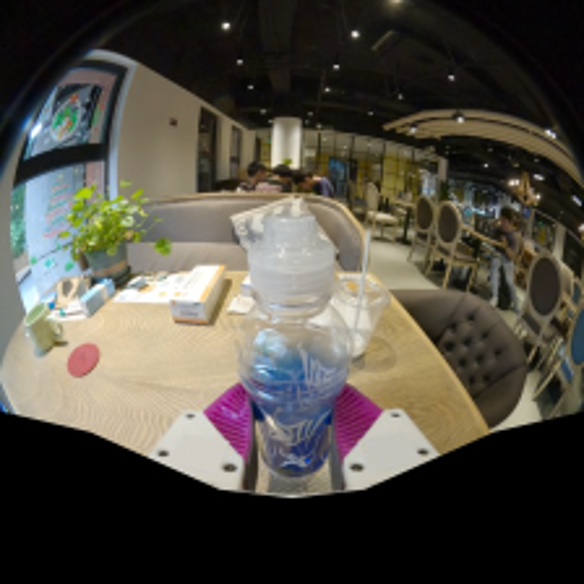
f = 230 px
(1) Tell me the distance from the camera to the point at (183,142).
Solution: About 7.8 feet
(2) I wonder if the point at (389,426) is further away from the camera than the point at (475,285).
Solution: No
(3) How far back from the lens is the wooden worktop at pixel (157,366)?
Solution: About 1.0 feet
